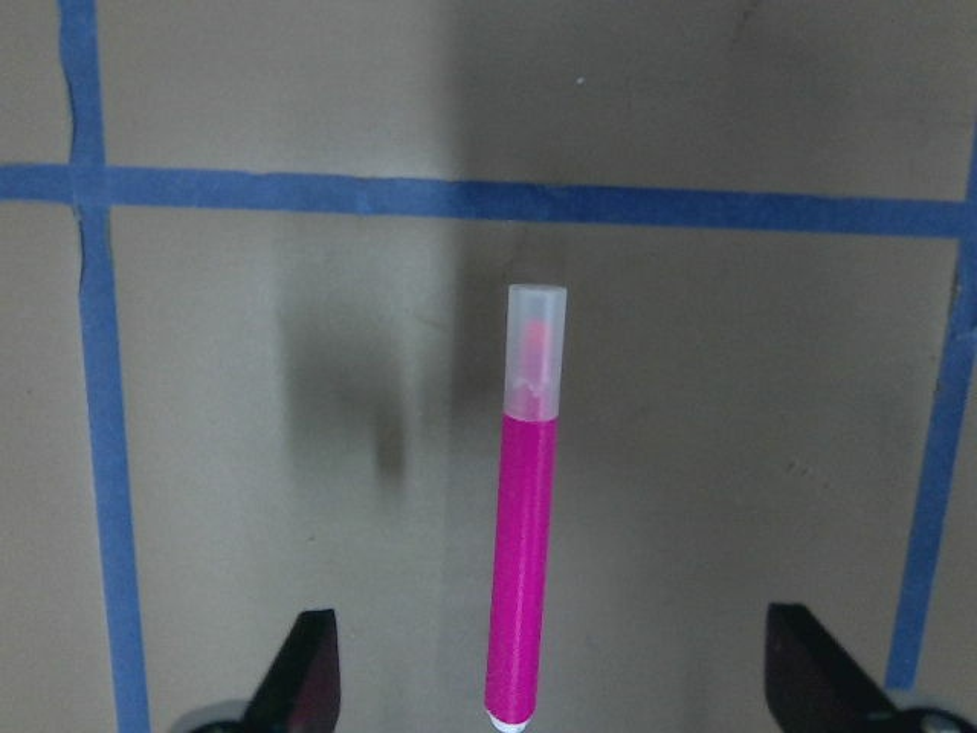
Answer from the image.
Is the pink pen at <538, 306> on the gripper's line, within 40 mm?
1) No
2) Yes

1) No

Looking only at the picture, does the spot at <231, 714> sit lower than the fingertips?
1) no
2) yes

2) yes

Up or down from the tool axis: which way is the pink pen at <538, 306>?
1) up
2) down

1) up

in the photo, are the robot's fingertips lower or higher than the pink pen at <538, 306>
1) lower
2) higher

1) lower

